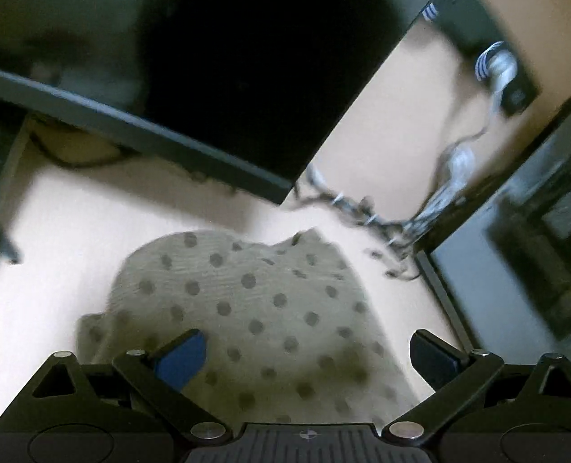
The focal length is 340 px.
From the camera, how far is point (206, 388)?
0.165 m

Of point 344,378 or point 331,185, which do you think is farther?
point 331,185

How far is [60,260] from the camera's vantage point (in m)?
0.203

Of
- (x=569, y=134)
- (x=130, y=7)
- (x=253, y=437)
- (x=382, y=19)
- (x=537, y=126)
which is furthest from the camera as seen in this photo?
(x=537, y=126)

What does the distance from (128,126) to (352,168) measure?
1.257ft

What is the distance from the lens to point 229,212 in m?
0.367

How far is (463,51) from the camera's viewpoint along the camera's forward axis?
38.4 centimetres

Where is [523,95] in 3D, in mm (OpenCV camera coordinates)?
(381, -233, 425)

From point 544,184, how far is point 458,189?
0.165 m

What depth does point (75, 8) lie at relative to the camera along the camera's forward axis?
134 millimetres

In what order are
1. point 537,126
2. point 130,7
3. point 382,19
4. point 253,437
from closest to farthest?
point 253,437, point 130,7, point 382,19, point 537,126

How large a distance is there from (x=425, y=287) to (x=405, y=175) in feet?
0.647

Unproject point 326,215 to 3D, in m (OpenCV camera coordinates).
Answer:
(0.060, -0.023, 0.505)

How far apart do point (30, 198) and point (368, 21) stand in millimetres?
278

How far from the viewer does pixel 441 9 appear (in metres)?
0.336

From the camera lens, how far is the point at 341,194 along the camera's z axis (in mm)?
539

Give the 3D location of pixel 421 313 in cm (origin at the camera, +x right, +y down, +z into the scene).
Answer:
(20.4, 12.3, 47.4)

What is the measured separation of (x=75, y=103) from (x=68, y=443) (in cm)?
19.2

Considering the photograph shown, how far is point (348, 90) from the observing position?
0.208 m

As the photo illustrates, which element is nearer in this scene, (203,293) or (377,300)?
(203,293)

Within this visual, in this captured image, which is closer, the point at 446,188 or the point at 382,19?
the point at 382,19

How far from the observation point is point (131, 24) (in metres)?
0.153

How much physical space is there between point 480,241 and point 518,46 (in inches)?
12.68
